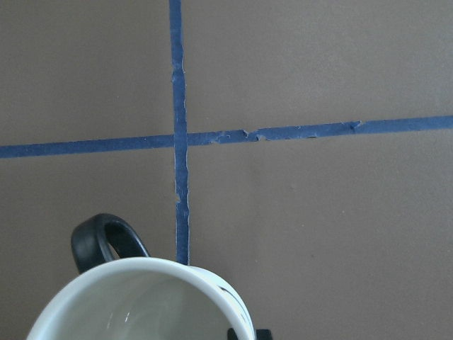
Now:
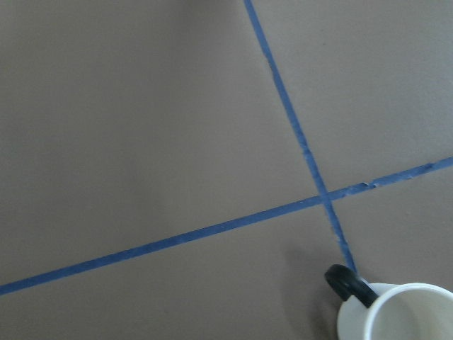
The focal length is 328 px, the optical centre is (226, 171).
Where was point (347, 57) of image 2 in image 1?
out of view
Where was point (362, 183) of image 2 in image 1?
[241, 130]
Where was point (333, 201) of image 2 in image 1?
[189, 147]
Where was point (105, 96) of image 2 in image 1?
out of view
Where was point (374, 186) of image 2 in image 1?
[257, 138]
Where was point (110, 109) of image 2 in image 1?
out of view
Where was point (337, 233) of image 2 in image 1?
[180, 193]
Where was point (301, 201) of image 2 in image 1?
[146, 137]
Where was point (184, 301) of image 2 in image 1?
out of view
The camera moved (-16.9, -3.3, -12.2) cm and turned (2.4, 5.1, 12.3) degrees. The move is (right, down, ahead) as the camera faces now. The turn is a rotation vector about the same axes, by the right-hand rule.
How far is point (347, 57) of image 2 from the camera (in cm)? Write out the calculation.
Same point in image 1: out of view, so can't triangulate
Depth: about 40.9 cm
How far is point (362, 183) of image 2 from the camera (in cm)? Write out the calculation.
Same point in image 1: (241, 130)
Lens distortion: small
Without the rotation = (241, 130) rotated by (-2.4, -5.1, -12.3) degrees = (204, 145)
Disparity in x = 204 - 362 = -158 px
Pixels from centre = 204 - 226 = -22 px
Depth = (focal length * move right - pixels from centre * move ahead) / disparity = (328 * (-16.9) - (-22) * (-12.2)) / (-158) = (-5543.2 - 268.4) / (-158) = -5811.6 / (-158) = 36.8 cm
